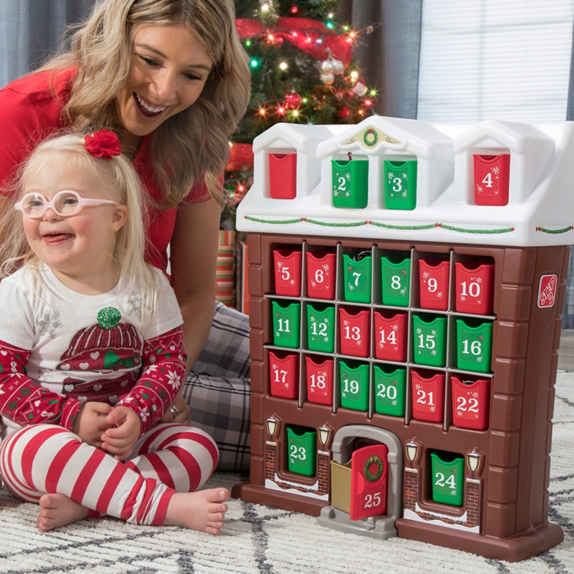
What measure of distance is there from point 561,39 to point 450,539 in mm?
2787

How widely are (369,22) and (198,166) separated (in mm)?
2440

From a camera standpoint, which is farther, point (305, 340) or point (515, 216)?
point (305, 340)

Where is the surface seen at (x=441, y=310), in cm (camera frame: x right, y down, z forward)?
(20, 3, 110)

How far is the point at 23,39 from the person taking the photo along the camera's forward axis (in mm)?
2945

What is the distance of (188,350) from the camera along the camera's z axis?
58.8 inches

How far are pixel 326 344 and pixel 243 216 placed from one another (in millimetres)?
224

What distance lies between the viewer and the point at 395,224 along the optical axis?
1.12 m

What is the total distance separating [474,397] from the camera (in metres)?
1.08

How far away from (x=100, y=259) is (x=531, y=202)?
61 cm

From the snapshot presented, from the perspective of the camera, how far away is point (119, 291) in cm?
126

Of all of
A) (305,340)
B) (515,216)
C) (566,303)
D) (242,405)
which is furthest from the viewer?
(566,303)

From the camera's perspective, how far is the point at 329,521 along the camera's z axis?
1176 millimetres

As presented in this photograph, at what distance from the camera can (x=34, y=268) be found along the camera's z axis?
4.07 ft

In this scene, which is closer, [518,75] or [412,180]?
[412,180]

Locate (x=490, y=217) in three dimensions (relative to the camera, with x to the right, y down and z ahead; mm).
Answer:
(250, -85, 1038)

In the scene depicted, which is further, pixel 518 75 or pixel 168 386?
pixel 518 75

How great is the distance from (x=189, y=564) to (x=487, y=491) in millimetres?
386

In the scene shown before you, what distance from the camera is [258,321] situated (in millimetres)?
1252

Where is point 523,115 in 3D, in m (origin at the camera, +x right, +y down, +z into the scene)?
(0.97, -0.70, 3.45)

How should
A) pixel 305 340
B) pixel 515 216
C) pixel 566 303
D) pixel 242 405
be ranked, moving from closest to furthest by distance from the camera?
pixel 515 216
pixel 305 340
pixel 242 405
pixel 566 303

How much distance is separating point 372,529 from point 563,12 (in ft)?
9.28

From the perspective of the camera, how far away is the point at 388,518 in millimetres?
1147
